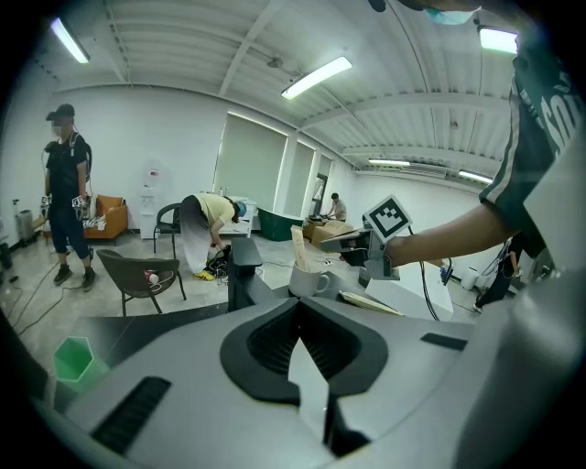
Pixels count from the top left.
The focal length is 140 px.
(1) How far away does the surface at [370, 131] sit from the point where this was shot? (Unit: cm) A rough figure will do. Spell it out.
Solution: two hundred fifty centimetres
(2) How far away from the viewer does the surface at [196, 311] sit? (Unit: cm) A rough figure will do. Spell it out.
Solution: twenty-five centimetres
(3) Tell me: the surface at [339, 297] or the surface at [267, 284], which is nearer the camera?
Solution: the surface at [339, 297]
